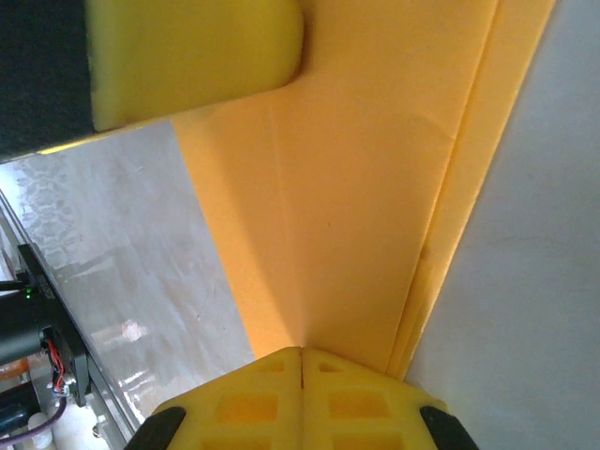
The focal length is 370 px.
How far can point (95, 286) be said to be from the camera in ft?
0.762

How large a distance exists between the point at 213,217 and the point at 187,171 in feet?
0.063

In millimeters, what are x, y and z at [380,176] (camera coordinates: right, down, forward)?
(15, -10, 69)

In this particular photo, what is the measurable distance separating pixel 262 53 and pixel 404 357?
0.210 ft

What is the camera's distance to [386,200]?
69 millimetres

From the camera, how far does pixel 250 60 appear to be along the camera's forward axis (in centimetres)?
6.5

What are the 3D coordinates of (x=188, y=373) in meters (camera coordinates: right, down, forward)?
(-0.046, 0.060, 0.153)

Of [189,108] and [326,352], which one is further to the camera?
[326,352]

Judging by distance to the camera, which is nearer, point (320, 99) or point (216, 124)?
point (320, 99)

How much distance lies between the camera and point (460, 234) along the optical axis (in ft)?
0.197

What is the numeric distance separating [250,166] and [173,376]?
0.117m

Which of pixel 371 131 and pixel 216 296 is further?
pixel 216 296

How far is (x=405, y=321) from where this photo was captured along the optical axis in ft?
0.235

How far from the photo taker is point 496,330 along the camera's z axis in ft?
0.195

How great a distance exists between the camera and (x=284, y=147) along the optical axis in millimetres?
85

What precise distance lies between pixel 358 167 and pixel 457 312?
0.032 meters

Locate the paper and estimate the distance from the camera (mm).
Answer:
[366,187], 72 mm

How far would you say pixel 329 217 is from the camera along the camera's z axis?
80 millimetres
